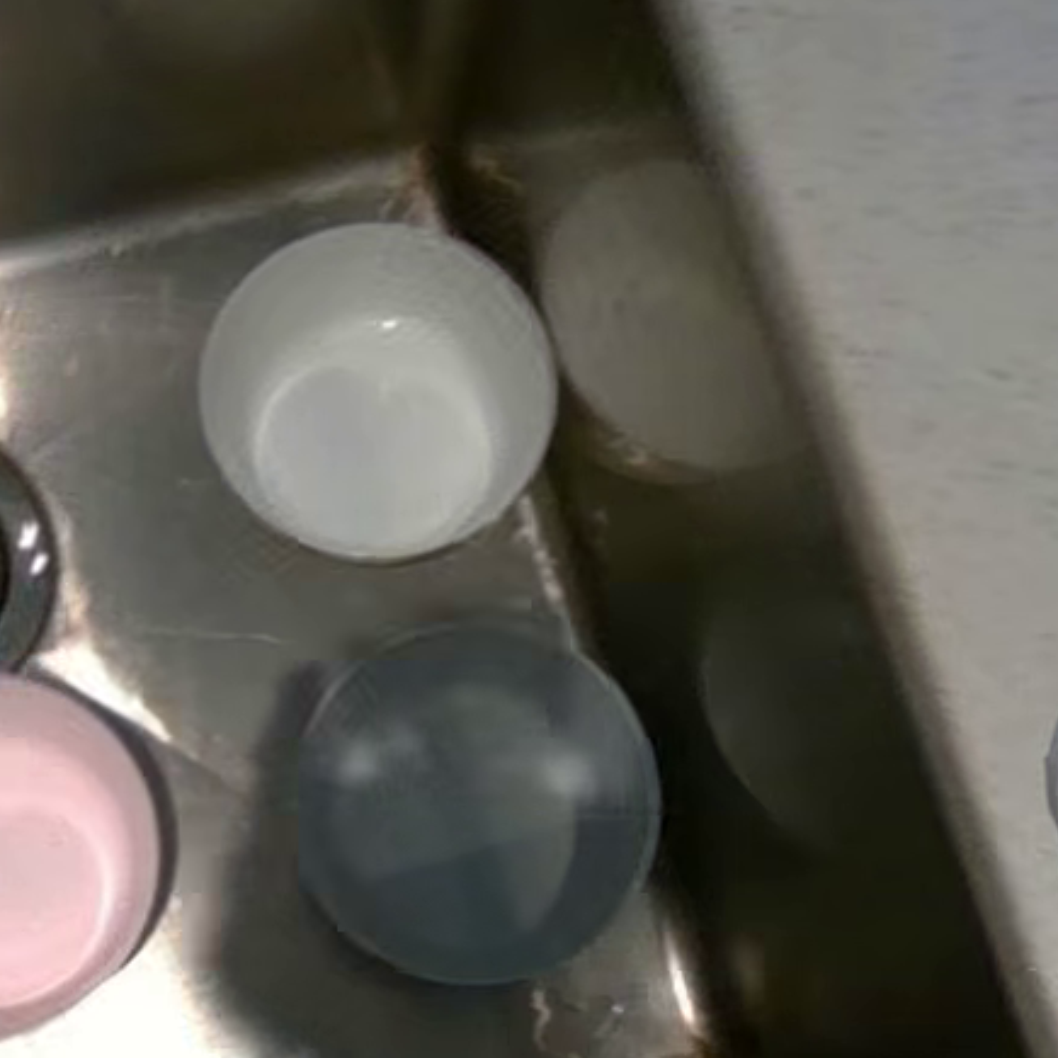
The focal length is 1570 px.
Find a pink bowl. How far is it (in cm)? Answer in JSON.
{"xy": [47, 867], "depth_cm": 57.6}
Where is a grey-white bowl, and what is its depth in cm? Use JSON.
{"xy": [479, 801], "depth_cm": 58.3}
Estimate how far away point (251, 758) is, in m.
0.600
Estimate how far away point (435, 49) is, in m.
0.557
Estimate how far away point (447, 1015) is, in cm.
57.4
